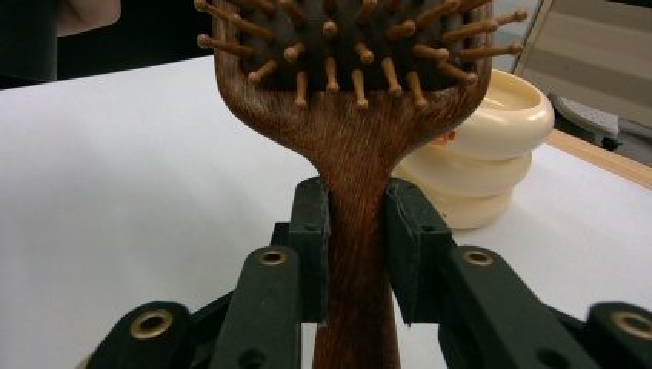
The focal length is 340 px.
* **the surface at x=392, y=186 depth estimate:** 8.8 centimeters
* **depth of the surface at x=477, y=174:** 22.2 centimeters
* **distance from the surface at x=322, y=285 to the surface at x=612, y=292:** 25.2 centimeters
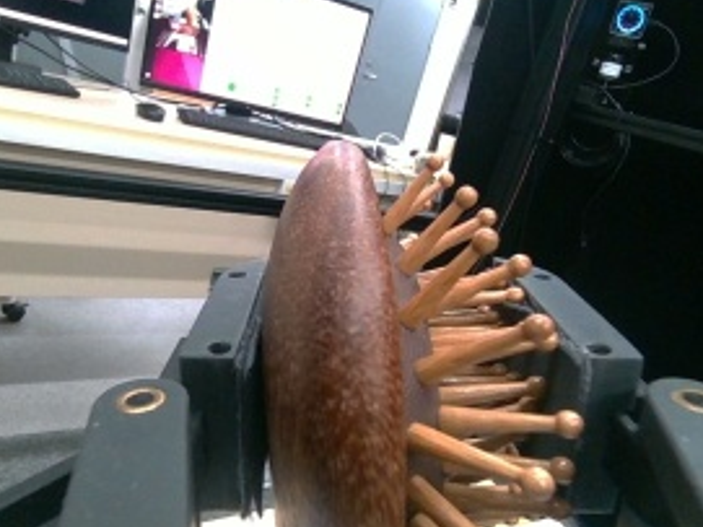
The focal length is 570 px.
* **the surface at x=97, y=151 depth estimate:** 113.0 centimeters
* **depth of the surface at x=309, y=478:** 6.9 centimeters
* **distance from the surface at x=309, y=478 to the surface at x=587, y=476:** 4.3 centimeters
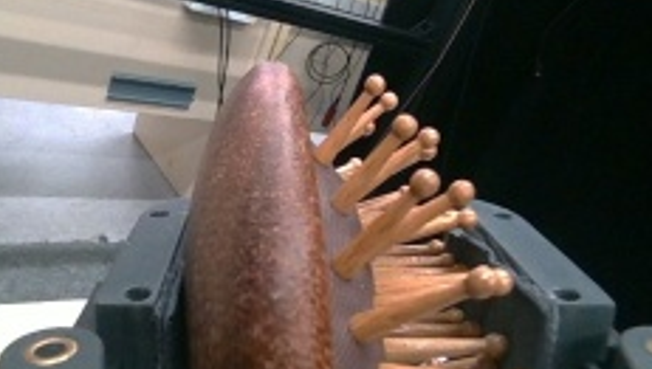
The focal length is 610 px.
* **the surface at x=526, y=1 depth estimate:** 135.4 centimeters
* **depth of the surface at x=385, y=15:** 130.3 centimeters
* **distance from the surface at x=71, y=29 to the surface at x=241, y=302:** 130.3 centimeters
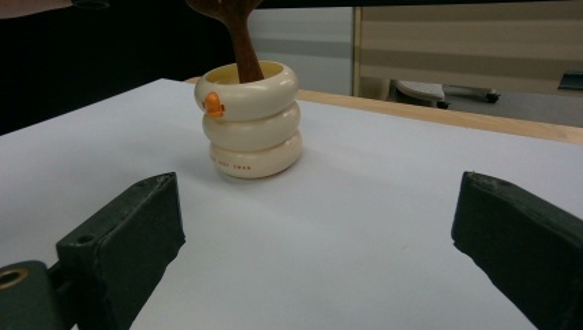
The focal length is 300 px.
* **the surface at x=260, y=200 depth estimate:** 28.1 centimeters
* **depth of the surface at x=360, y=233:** 23.6 centimeters
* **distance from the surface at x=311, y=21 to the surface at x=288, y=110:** 136.7 centimeters
